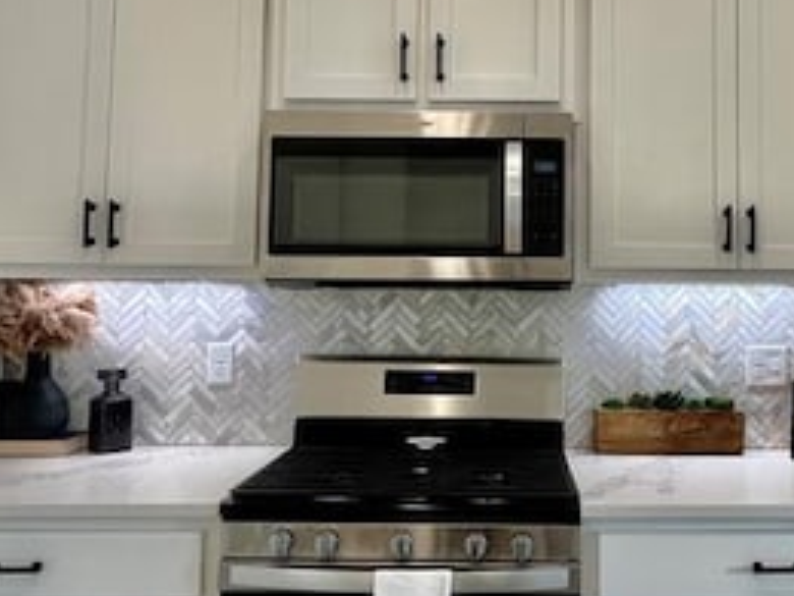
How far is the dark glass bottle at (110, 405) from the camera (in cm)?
256.8
